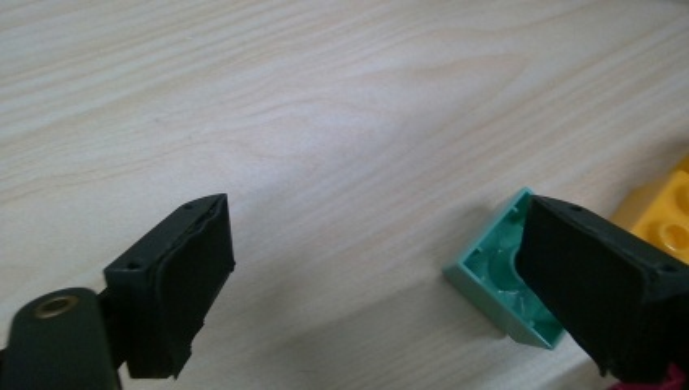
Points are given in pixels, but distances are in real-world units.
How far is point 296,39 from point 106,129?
83 mm

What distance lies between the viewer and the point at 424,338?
0.111 meters

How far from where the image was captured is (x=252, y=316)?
11.4 centimetres

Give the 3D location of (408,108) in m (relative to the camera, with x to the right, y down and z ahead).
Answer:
(0.025, -0.034, 0.136)

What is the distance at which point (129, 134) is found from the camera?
0.134 meters

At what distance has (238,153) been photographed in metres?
0.131

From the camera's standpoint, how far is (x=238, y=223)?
12.3 cm

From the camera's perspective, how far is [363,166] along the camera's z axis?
129 mm

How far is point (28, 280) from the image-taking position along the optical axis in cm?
11.8

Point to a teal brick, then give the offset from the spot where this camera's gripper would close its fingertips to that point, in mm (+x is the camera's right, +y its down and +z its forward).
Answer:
(489, 281), offset (30, 16, -18)

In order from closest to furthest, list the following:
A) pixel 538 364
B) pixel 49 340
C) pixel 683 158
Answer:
pixel 49 340
pixel 538 364
pixel 683 158

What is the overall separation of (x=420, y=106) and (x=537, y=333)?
87 mm

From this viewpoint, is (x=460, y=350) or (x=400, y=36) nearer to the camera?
(x=460, y=350)

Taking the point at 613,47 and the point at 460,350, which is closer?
the point at 460,350

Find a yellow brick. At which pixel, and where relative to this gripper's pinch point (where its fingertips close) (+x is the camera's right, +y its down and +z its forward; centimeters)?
(662,215), offset (8.3, -0.2, -1.1)

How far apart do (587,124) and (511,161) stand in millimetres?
35

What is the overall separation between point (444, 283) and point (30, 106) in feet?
0.562

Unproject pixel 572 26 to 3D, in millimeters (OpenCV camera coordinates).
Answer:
(96, -71, 147)

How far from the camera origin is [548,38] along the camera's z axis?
146mm
